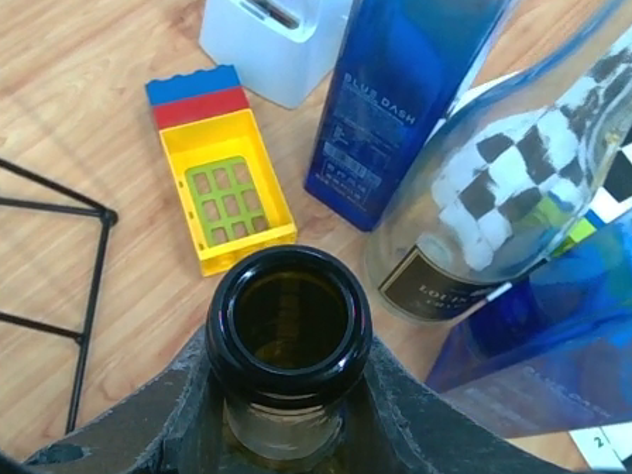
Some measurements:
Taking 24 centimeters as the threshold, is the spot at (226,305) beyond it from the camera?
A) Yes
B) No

B

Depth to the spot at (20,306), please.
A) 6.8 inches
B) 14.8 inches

B

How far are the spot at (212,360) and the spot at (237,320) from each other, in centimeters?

0.8 centimeters

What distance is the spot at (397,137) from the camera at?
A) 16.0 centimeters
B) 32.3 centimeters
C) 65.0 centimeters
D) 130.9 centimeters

B

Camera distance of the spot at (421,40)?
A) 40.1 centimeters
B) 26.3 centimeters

B

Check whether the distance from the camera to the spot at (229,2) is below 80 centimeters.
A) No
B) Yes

B

